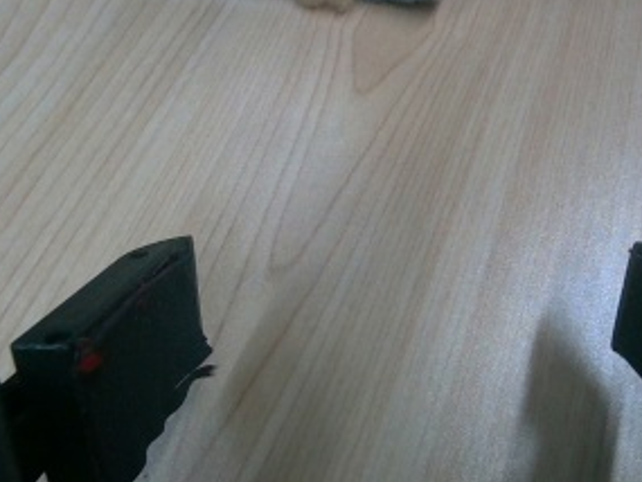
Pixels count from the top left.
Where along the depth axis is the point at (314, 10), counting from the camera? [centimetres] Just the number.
15.9
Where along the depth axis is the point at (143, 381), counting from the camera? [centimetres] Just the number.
7.6
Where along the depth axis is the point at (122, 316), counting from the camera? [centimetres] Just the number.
7.1
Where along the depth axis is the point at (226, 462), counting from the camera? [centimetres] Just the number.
10.3
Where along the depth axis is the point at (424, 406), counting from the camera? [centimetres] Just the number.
10.3
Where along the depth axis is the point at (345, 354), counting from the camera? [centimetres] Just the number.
11.0
